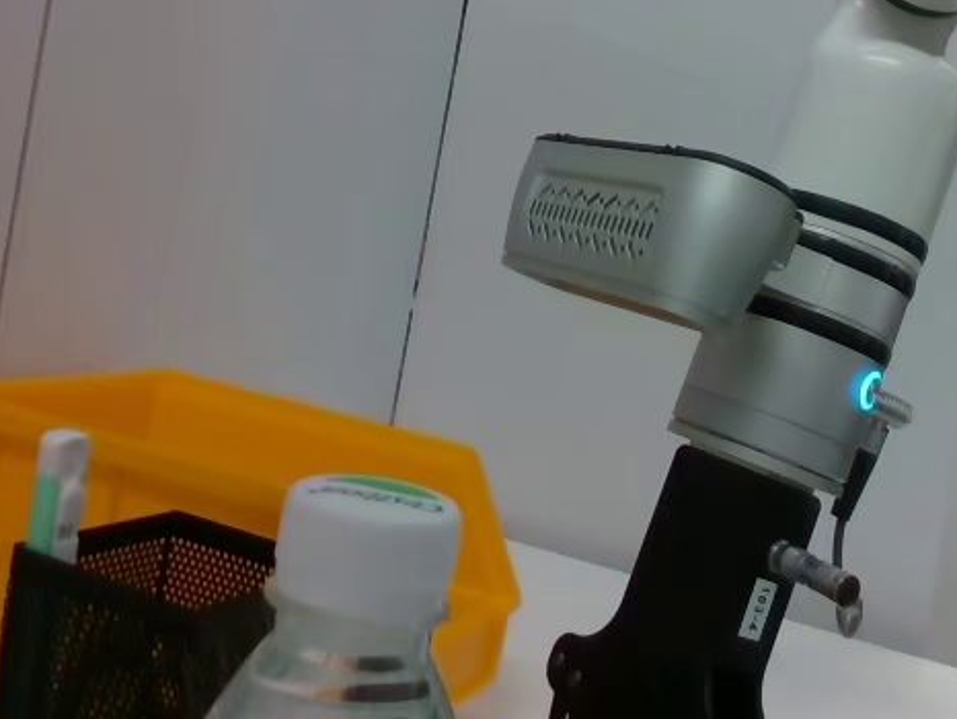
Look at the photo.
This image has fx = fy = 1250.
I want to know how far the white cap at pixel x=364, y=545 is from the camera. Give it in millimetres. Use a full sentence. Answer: Along the camera's viewing axis, the white cap at pixel x=364, y=545 is 211 millimetres out.
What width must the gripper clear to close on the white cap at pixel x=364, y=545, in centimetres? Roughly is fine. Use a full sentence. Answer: The true width of the white cap at pixel x=364, y=545 is 3 centimetres.
